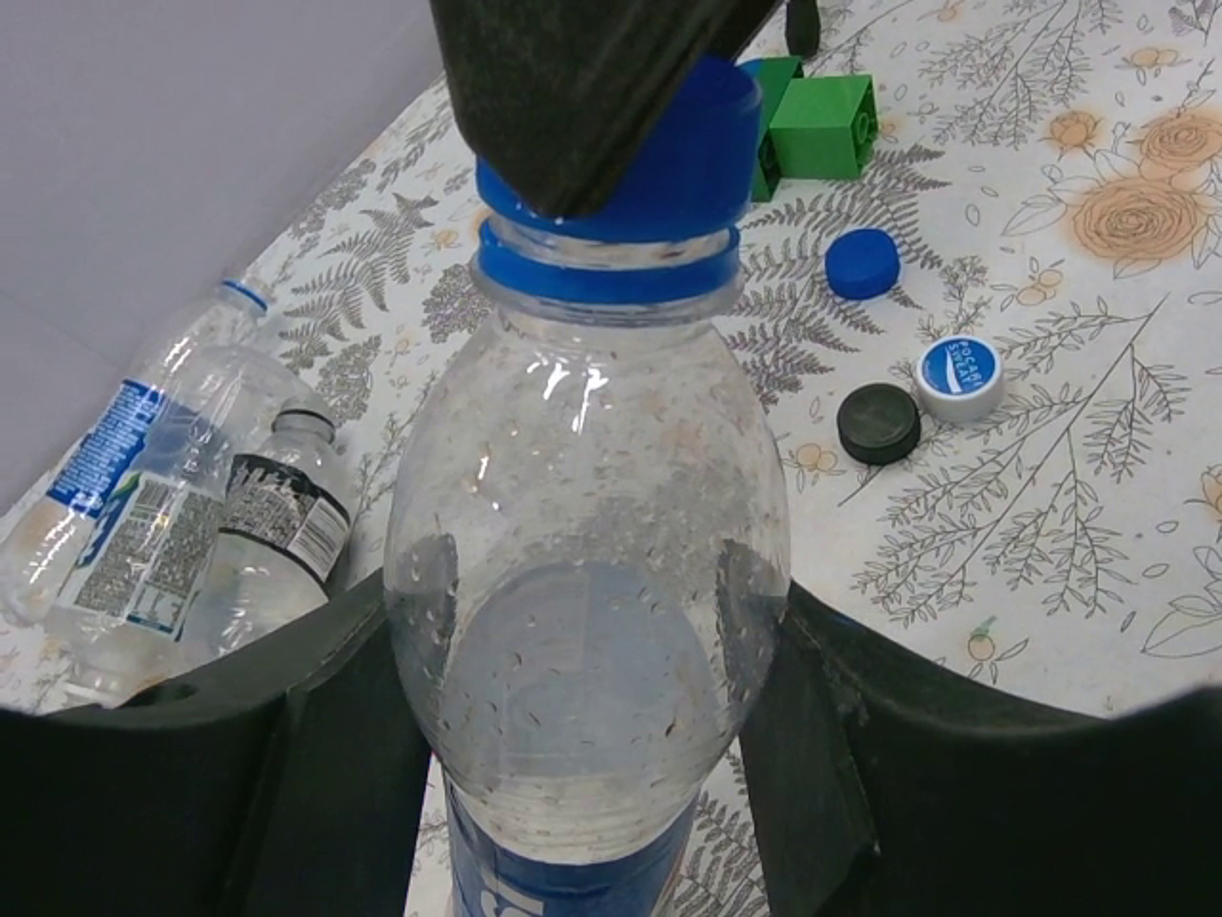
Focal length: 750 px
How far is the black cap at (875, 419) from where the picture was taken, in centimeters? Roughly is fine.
28 cm.

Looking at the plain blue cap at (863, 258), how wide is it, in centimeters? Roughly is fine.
3 cm.

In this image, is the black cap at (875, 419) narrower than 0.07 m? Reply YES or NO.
YES.

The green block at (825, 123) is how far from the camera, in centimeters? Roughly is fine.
33 cm.

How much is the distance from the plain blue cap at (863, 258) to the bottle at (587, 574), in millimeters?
273 mm.

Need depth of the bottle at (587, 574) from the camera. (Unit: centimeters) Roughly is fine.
9 cm.

